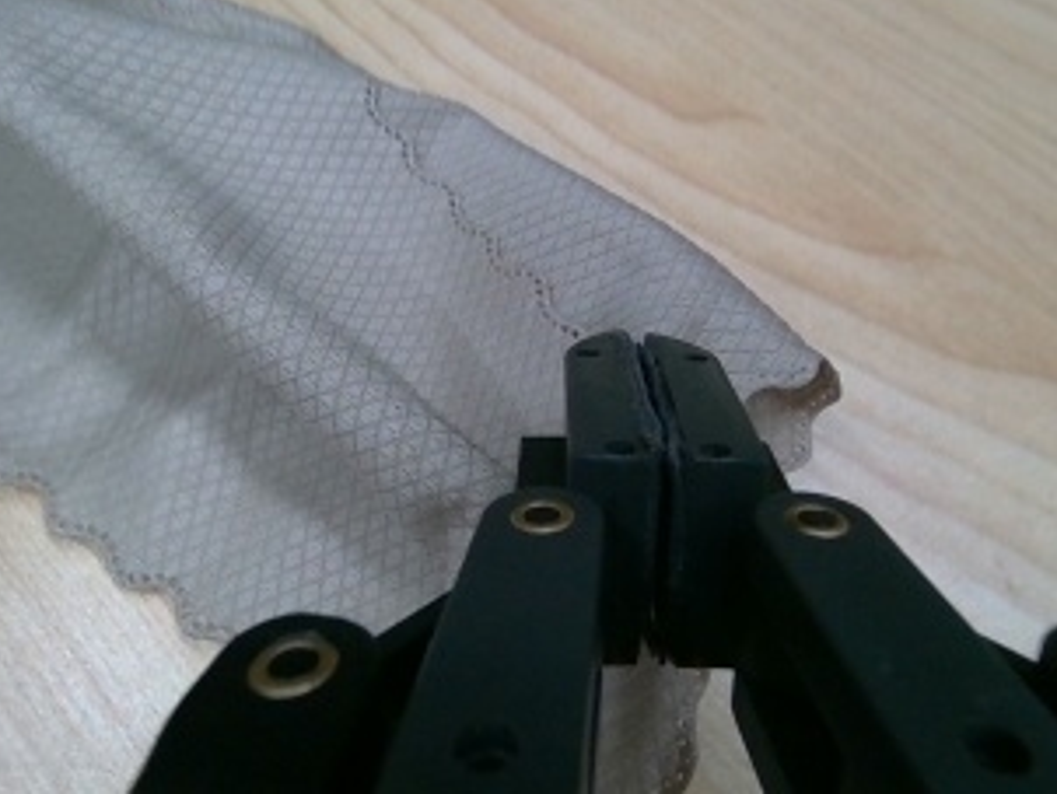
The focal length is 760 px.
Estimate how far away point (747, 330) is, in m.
0.118
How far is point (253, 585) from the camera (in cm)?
9.9
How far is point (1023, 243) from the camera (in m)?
0.161
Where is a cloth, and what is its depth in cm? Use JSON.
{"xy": [183, 306], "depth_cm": 11.6}
